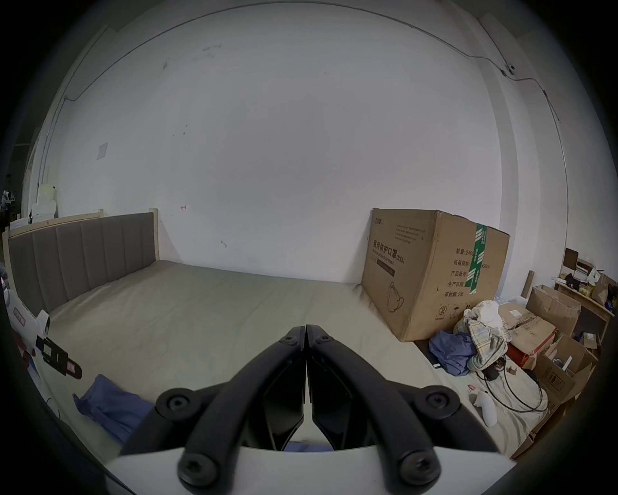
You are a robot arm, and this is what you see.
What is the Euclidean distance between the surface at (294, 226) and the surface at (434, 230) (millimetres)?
roughly 778mm
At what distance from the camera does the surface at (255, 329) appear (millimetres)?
roughly 591mm
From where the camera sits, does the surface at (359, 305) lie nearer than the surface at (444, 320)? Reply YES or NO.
NO
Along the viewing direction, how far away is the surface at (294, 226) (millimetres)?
roughly 1102mm
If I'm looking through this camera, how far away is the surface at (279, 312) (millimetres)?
roughly 729mm
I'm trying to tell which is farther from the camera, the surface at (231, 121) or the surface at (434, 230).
the surface at (231, 121)
